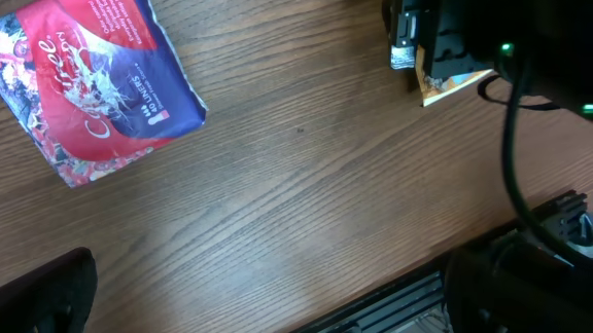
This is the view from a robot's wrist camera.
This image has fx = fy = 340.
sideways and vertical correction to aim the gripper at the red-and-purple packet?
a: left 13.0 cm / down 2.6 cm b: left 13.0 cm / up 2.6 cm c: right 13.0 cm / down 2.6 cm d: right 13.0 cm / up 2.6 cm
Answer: b
